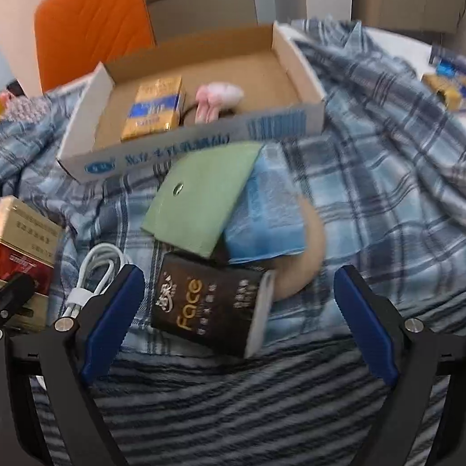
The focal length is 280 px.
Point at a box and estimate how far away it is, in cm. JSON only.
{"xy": [88, 154], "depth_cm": 21.0}
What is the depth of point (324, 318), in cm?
13.8
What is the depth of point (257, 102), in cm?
26.8
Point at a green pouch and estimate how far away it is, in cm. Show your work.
Location: (193, 204)
Edges: (173, 245), (220, 146)
Span in the image = sqrt((220 - 173)^2 + (245 - 146)^2) = 110 px
Real span: about 6.6 cm
Depth = focal length * real span / span in the image = 280 * 6.6 / 110 = 16.8 cm
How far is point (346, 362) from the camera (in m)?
0.097
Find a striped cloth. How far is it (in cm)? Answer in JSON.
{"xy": [412, 204], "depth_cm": 16.6}
